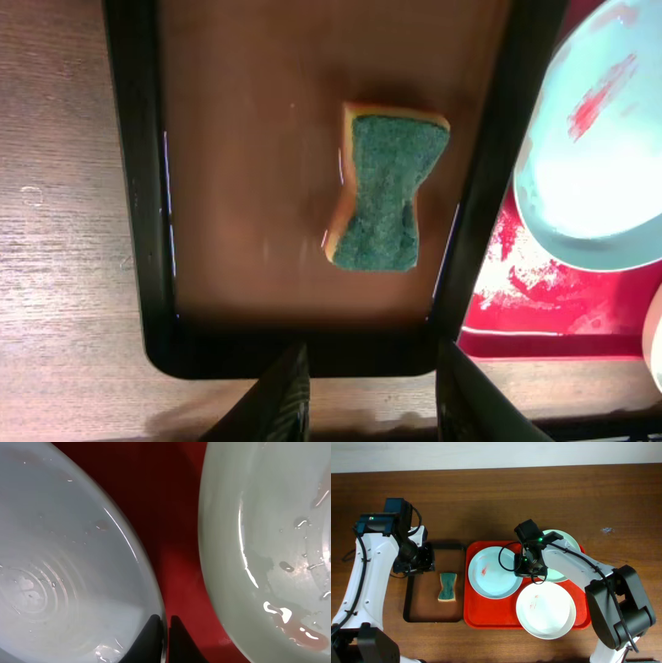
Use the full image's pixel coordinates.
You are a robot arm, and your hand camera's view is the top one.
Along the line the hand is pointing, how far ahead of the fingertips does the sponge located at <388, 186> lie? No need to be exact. 130 millimeters
